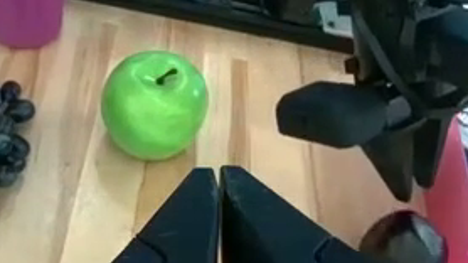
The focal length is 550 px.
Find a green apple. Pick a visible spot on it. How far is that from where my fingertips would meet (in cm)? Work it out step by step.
Where the fingertips would meet: at (228, 196), depth ≈ 10.9 cm
Green apple: at (154, 101), depth ≈ 38.8 cm
Forward = object depth - fingertip depth = 38.8 - 10.9 = 27.9 cm
Right of the fingertips ≈ -2.6 cm
Down from the fingertips ≈ -1.9 cm
Distance = √(forward² + right² + down²) = √(27.9² + (-2.6)² + (-1.9)²) = 28.1 cm
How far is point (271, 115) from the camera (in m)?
0.495
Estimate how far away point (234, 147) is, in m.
0.459
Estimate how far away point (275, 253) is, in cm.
7.0
